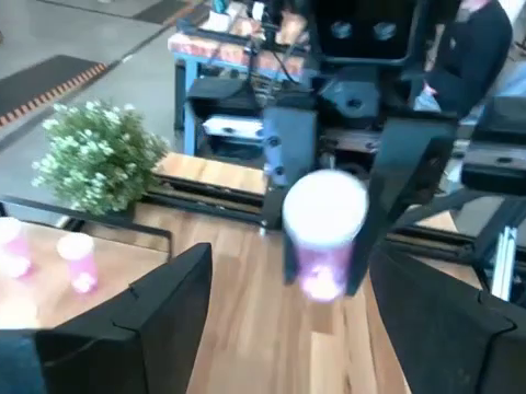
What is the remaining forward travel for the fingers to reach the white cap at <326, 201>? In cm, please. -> Around 1.6 cm to go.
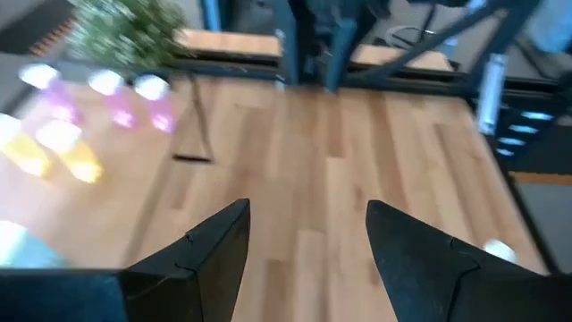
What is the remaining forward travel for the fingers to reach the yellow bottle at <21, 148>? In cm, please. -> Around 16.1 cm to go.
